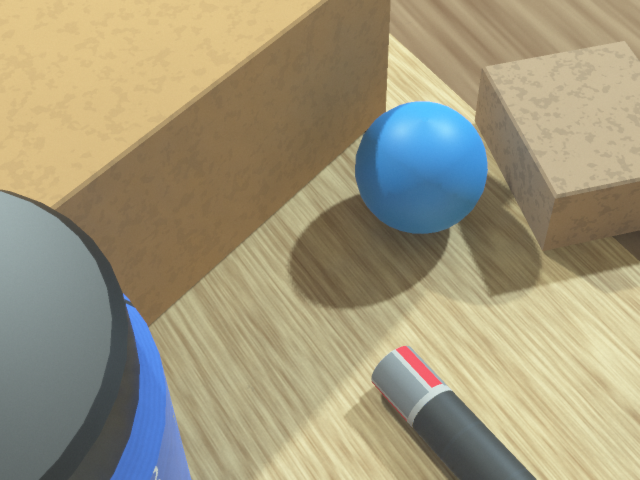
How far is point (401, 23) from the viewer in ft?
1.243

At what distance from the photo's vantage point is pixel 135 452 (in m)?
0.148

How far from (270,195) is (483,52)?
0.366 feet

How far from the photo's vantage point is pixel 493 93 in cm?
31.6

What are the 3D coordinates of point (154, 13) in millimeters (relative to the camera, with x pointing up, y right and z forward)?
(63, -46, 275)

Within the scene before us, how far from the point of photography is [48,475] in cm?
12.7

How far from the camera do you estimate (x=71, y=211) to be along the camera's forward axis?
234 millimetres

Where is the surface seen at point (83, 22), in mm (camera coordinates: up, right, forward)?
(60, -65, 273)

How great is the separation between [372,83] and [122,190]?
0.361 feet

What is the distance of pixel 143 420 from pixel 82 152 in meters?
0.106

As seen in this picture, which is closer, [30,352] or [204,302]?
[30,352]

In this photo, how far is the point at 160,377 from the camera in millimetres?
159

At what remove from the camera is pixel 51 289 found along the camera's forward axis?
146 millimetres

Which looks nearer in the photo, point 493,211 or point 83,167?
point 83,167

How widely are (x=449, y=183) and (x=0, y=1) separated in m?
0.137

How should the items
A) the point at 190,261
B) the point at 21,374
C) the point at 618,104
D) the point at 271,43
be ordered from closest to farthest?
the point at 21,374, the point at 271,43, the point at 190,261, the point at 618,104

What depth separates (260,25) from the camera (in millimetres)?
271
